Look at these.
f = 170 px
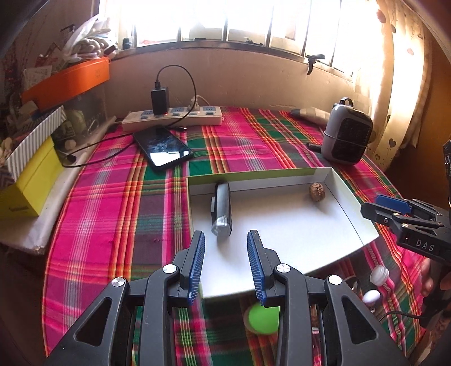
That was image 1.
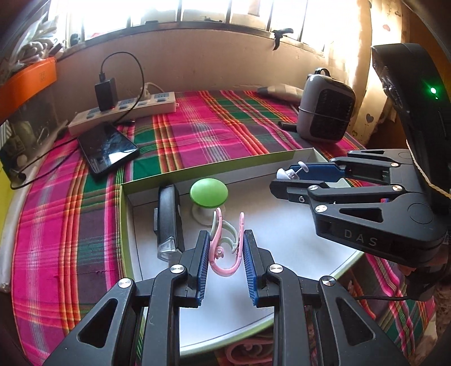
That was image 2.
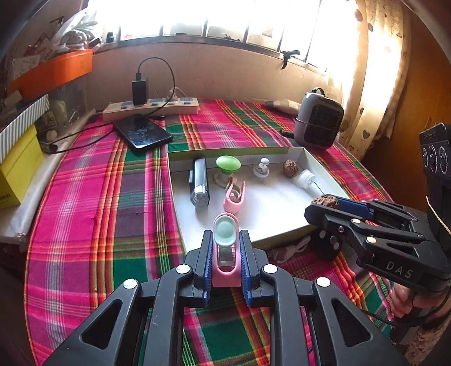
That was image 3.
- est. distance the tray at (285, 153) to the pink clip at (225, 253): 23.6cm
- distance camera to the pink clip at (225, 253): 10.6cm
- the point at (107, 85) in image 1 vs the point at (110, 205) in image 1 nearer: the point at (110, 205) in image 1
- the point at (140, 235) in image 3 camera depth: 16.9cm
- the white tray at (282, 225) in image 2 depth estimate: 17.1cm
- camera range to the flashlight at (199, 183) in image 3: 19.7cm
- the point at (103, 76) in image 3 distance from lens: 35.2cm
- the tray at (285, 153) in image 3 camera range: 28.9cm
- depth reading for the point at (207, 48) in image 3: 41.5cm
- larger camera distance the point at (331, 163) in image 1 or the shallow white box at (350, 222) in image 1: the point at (331, 163) in image 1
